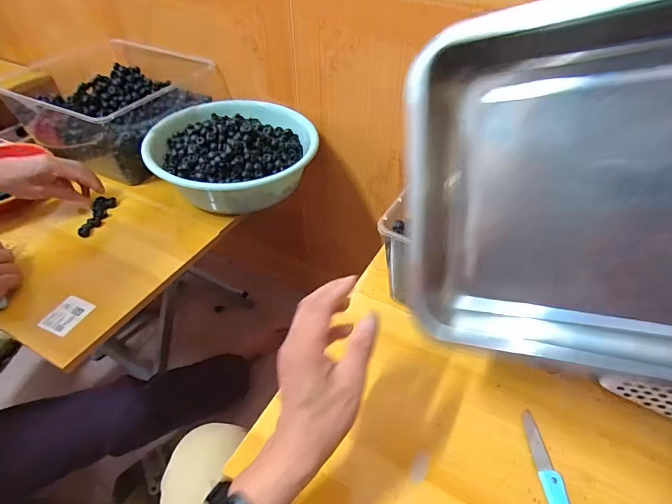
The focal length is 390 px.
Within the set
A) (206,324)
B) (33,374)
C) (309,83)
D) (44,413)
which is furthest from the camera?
(206,324)

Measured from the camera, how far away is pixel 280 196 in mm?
715

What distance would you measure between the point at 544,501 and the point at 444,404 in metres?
0.14

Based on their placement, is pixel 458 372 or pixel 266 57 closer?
pixel 458 372

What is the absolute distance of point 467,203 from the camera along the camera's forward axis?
0.34m

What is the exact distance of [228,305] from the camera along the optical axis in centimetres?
123.4

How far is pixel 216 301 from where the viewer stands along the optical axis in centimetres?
122.3

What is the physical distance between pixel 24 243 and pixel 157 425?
0.39 m

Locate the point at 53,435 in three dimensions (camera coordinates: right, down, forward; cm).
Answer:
(-42.9, 28.1, 58.9)

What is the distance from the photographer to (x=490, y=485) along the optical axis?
395 millimetres

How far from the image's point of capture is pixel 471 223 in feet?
1.12

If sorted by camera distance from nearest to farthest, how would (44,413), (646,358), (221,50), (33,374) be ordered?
(646,358) → (44,413) → (221,50) → (33,374)

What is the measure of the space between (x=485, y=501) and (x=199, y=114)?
824 millimetres

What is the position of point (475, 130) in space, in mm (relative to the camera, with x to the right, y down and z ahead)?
(115, -99, 326)

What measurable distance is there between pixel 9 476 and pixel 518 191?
0.76 meters

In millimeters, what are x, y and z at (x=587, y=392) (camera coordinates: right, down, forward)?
(320, 179, 472)

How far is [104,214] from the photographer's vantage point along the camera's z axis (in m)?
0.71

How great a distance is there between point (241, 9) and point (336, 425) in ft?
2.55

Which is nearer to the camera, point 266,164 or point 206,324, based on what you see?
point 266,164

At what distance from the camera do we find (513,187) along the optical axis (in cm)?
33.1

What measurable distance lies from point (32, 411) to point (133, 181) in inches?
17.38

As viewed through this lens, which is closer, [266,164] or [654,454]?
[654,454]

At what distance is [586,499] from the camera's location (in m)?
0.39
